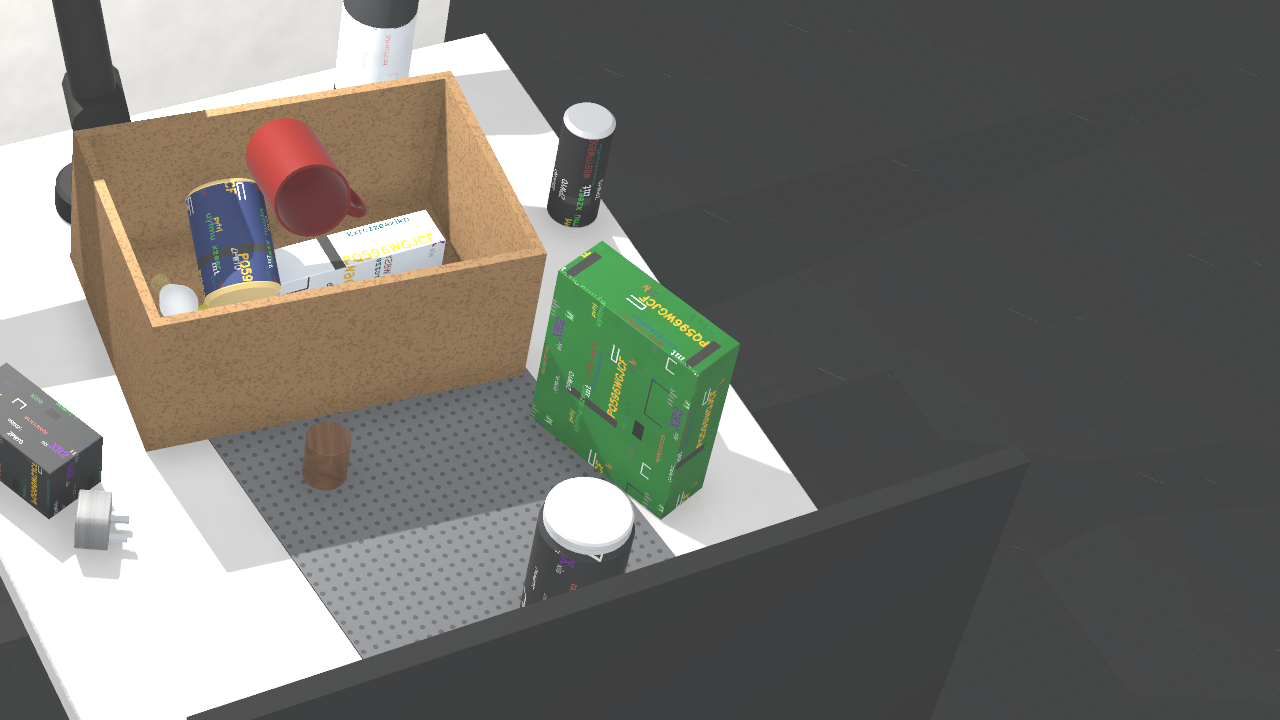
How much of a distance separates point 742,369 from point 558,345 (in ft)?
4.28

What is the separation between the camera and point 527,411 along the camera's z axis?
112.76 inches

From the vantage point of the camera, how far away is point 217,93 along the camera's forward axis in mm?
3248

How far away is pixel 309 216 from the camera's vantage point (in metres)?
2.79

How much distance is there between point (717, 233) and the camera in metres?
4.23

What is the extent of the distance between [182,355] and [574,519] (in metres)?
0.39

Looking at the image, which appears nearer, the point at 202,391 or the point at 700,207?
the point at 202,391

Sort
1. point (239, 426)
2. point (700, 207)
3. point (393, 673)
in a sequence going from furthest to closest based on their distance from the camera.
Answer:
point (700, 207) > point (239, 426) > point (393, 673)

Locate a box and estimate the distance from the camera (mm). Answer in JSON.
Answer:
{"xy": [632, 379], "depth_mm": 2718}

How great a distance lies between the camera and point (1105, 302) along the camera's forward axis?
4260mm

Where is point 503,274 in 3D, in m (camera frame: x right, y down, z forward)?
(-0.128, -0.080, 2.770)

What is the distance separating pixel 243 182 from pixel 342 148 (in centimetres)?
14.9

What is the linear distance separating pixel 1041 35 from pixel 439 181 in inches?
74.19

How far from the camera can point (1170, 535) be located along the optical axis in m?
3.97

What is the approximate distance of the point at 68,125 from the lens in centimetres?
317.3

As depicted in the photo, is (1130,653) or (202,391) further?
(1130,653)

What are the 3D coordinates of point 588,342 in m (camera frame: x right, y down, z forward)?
(-0.048, -0.016, 2.735)

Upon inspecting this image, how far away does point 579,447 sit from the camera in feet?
9.28
